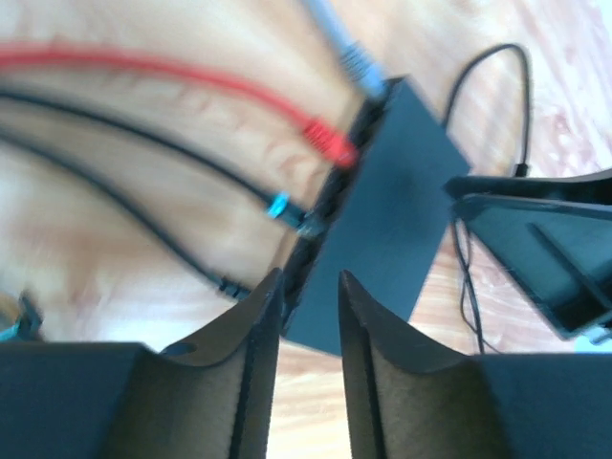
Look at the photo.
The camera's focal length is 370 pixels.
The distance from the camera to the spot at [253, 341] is 3.2 inches.
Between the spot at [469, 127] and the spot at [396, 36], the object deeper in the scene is the spot at [469, 127].
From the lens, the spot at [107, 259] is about 5.9 inches away.
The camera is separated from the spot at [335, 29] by 7.8 inches.
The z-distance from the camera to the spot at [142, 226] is 6.2 inches.
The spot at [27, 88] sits 4.9 inches from the camera.
